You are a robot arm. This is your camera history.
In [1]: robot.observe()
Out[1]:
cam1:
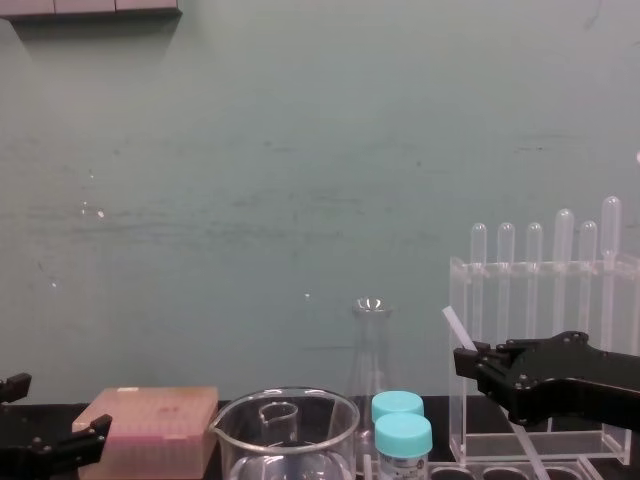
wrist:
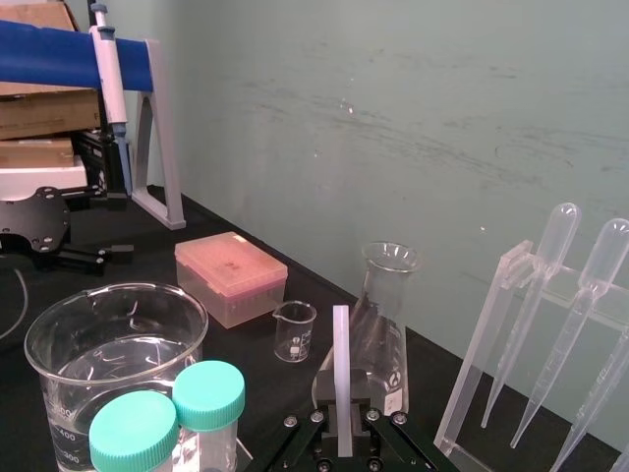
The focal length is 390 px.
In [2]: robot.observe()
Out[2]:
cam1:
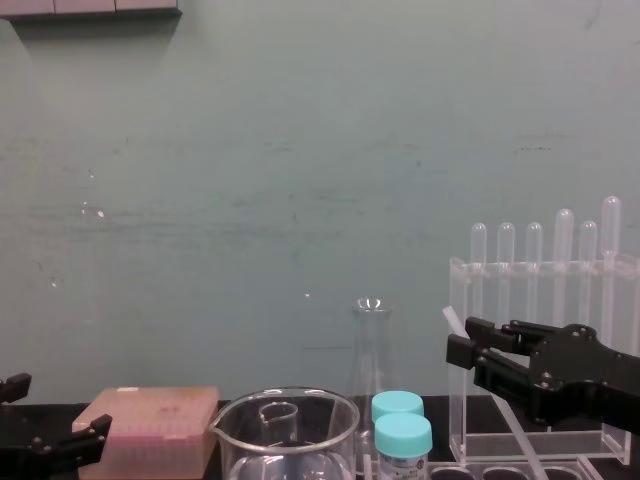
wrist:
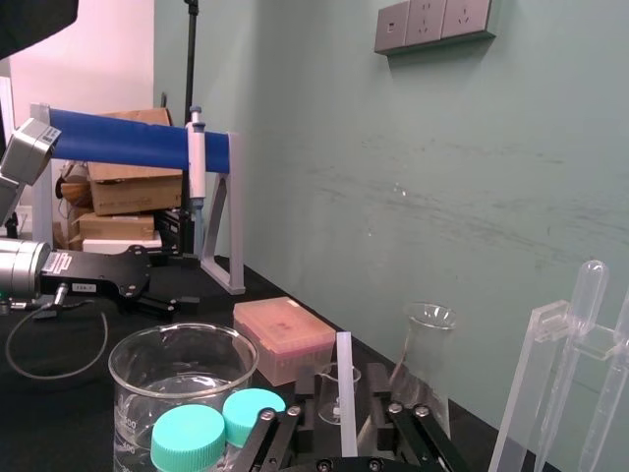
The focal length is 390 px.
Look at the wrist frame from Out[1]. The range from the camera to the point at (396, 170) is 73.9cm.
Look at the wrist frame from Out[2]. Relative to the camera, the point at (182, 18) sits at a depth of 195.3cm.
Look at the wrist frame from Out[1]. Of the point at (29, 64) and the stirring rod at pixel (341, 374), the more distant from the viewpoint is the point at (29, 64).
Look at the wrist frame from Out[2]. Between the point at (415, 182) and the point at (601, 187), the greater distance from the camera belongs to the point at (415, 182).
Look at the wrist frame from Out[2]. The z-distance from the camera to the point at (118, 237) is 169.0cm.
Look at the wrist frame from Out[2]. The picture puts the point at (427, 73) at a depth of 77.3cm.
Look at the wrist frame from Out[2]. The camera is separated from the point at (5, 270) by 34.7cm.
